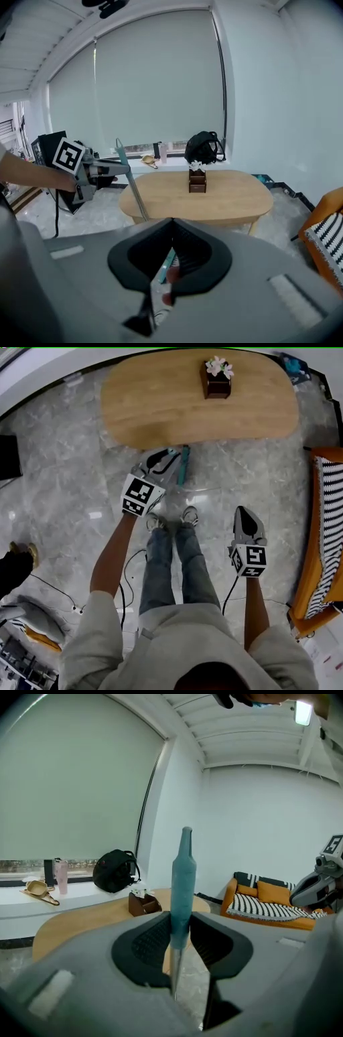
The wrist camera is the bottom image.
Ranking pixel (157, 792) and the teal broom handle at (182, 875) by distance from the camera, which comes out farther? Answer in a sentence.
Comparing pixel (157, 792) with the teal broom handle at (182, 875), the object at greater depth is pixel (157, 792).

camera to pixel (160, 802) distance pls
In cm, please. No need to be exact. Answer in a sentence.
In this image, the depth of pixel (160, 802) is roughly 103 cm.

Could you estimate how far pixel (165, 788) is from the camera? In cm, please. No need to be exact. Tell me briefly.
From the lens, pixel (165, 788) is about 103 cm away.

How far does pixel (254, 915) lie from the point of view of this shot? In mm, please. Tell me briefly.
Along the camera's viewing axis, pixel (254, 915) is 781 mm out.

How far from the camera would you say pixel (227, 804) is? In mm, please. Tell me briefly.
In camera coordinates, pixel (227, 804) has a depth of 1471 mm.

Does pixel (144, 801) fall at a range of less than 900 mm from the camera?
nope

